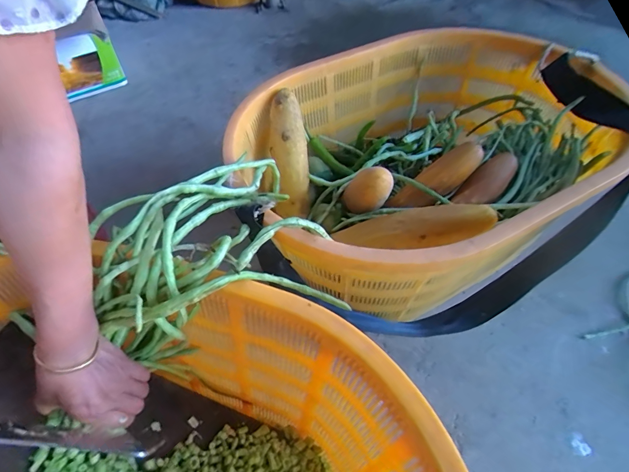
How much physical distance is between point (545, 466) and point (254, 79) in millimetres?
1208

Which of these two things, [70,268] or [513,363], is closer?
[70,268]

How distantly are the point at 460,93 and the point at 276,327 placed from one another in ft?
2.125

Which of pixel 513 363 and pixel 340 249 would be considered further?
pixel 513 363

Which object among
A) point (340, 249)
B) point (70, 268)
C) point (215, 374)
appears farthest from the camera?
point (215, 374)

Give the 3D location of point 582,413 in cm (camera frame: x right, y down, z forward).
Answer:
(41.2, 27.3, 60.4)

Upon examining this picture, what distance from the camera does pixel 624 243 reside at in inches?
28.33

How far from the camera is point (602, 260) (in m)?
0.714

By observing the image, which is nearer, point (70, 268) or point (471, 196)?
point (70, 268)

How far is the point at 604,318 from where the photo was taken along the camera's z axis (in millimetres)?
674

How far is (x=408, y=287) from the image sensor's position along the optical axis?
524 millimetres

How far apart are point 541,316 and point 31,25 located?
2.559ft

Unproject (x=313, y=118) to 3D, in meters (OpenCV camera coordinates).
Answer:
(-0.003, -0.231, 0.738)

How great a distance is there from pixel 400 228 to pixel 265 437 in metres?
0.337

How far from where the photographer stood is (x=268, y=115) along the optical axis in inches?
24.55

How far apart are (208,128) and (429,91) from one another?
1.903 feet

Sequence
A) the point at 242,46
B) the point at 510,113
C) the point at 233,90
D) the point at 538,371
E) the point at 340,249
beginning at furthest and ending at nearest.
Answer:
the point at 242,46
the point at 233,90
the point at 510,113
the point at 538,371
the point at 340,249

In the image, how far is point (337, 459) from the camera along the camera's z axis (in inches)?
19.67

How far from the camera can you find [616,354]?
655 mm

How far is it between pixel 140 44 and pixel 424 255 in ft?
4.230

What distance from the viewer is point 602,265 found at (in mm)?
714

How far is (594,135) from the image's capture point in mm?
576

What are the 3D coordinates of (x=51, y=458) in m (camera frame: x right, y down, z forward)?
(-0.290, 0.244, 0.400)
